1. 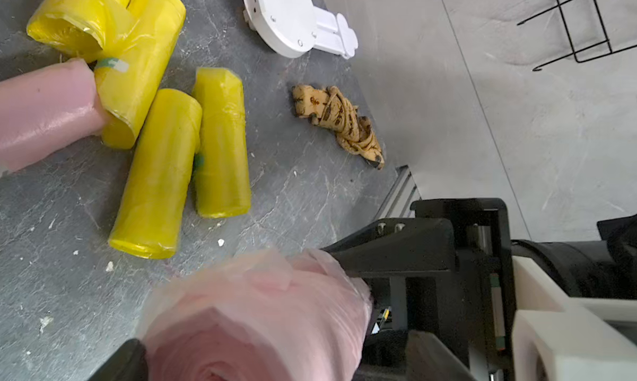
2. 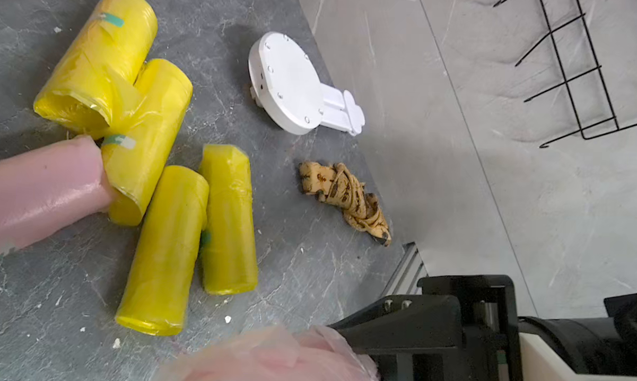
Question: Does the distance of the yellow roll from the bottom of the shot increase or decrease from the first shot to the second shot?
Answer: decrease

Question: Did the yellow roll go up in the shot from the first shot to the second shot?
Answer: no

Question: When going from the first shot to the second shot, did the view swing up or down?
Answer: up

